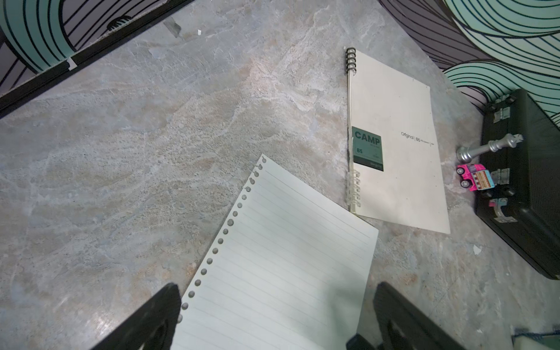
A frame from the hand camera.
[request] Gripper pointing at the lined page at pixel x=277, y=294 with under 2 inches of offset from its axis?
[reply] No.
[request] Measured only along the gripper's pointing direction, how far away from the fingertips is the beige notebook at pixel x=395, y=188?
[reply] The beige notebook at pixel x=395, y=188 lies ahead of the gripper tips, along the gripper axis, by 7.4 inches.
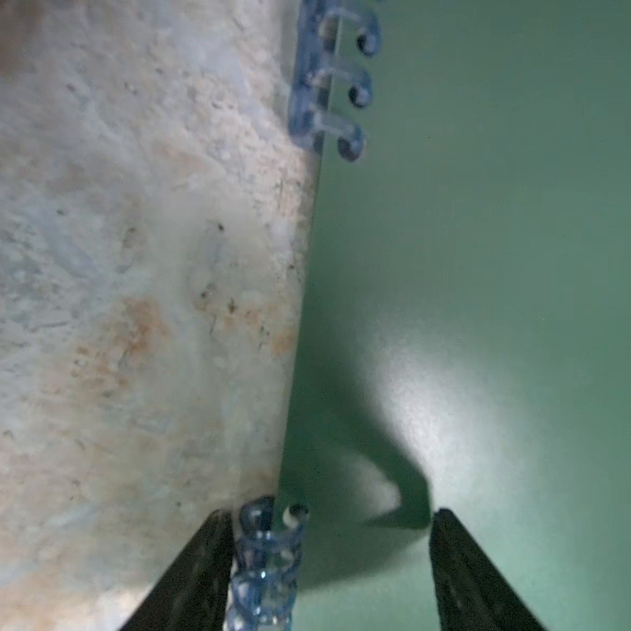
[request] Measured only along the gripper's pointing direction, how far away from the fingertips is the dark green notebook?
[reply] The dark green notebook lies ahead of the gripper tips, along the gripper axis, by 0.9 inches.
